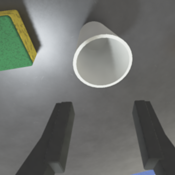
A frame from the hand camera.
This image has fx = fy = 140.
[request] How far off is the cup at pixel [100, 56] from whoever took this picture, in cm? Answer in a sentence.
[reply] The cup at pixel [100, 56] is at a depth of 20.8 centimetres.
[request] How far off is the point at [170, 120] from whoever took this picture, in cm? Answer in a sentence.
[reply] The point at [170, 120] is at a depth of 39.0 centimetres.
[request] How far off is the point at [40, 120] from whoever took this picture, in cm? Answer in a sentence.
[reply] The point at [40, 120] is at a depth of 32.7 centimetres.
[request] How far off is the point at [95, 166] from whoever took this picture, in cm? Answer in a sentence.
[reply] The point at [95, 166] is at a depth of 53.3 centimetres.
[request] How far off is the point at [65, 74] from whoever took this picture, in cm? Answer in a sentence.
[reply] The point at [65, 74] is at a depth of 25.3 centimetres.
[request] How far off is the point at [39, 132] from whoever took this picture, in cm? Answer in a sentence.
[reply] The point at [39, 132] is at a depth of 35.6 centimetres.
